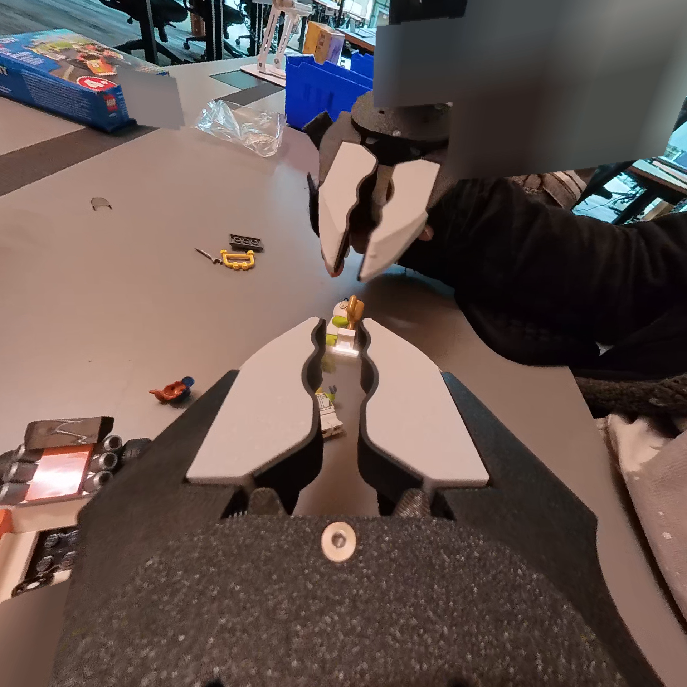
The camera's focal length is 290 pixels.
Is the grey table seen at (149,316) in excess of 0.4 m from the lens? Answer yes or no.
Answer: no
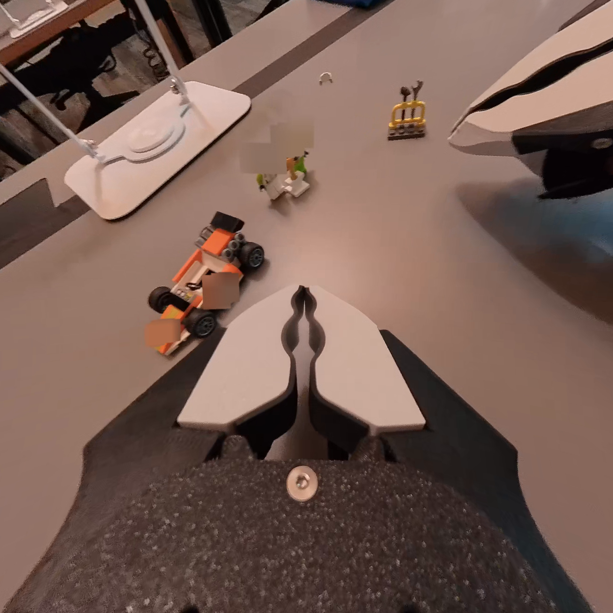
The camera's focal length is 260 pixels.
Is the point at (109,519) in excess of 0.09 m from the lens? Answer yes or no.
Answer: no
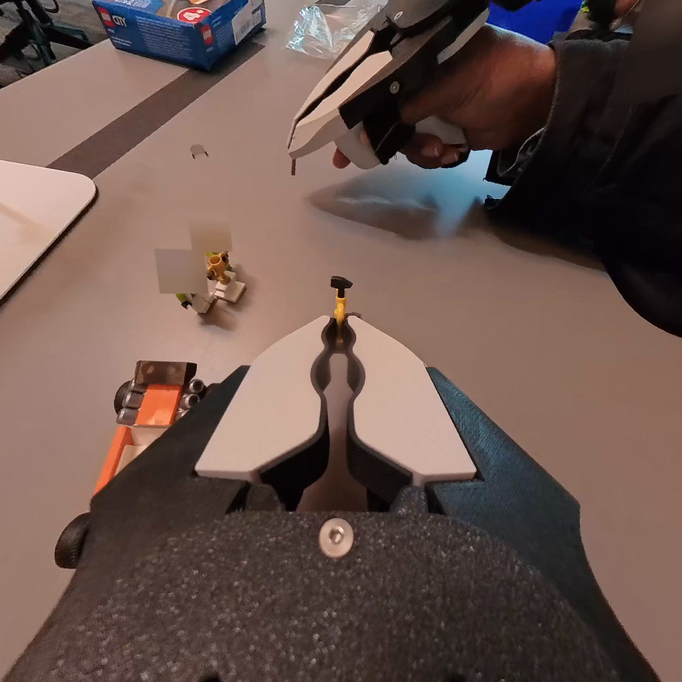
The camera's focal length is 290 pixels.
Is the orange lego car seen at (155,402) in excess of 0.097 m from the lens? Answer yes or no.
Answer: yes
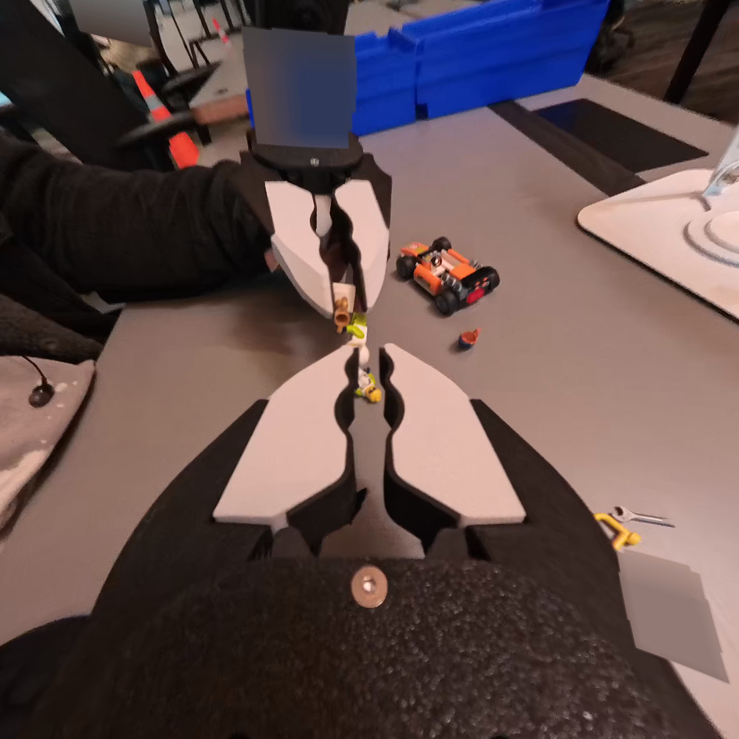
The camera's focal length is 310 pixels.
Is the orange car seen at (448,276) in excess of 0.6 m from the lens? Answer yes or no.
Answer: no
